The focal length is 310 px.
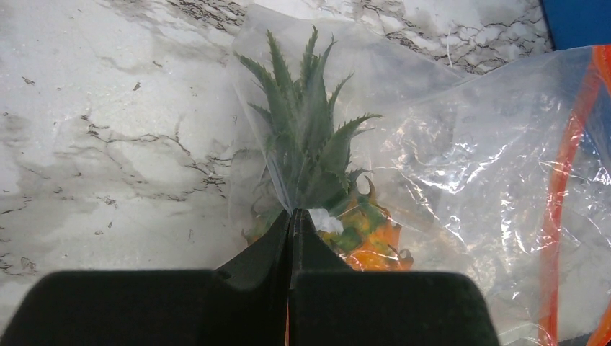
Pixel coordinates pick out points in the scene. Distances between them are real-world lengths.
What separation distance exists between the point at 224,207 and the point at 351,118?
0.122 metres

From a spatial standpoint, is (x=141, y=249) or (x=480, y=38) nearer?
(x=141, y=249)

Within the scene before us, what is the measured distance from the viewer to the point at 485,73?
0.306 m

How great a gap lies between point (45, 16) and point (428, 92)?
28.0cm

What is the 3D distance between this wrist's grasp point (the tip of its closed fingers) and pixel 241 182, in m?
0.087

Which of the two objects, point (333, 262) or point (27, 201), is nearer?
point (333, 262)

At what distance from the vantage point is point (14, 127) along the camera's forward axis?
17.7 cm

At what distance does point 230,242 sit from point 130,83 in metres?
0.123

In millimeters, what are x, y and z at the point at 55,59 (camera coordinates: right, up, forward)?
(-150, 69, 183)

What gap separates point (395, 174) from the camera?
27.1 centimetres

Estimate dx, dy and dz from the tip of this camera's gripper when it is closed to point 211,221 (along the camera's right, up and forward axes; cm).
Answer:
(-6.0, -1.3, 6.8)

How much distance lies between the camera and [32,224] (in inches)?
7.13

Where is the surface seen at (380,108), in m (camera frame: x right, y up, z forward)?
(0.061, 0.058, 0.265)

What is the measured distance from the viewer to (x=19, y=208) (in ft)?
0.586

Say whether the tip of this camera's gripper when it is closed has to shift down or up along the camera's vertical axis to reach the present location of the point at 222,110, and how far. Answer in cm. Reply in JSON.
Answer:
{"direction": "up", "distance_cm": 6.5}

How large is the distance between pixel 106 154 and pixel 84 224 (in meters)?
0.045

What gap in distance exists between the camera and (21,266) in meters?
0.180

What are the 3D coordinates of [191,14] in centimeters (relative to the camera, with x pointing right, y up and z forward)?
(-7.9, 10.9, 20.9)

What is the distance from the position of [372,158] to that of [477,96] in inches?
5.20

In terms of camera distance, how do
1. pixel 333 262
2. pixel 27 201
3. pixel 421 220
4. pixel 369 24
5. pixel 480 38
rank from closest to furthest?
pixel 333 262 → pixel 27 201 → pixel 369 24 → pixel 421 220 → pixel 480 38

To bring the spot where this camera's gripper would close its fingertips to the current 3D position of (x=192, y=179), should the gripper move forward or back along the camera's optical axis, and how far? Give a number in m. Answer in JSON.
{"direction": "forward", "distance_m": 0.063}

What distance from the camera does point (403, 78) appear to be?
270mm

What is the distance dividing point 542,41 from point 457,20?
123mm

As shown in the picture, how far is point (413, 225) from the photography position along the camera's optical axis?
0.278m

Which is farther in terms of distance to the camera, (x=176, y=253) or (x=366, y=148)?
(x=366, y=148)

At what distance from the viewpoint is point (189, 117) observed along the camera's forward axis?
0.210 m

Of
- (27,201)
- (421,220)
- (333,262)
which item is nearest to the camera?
(333,262)
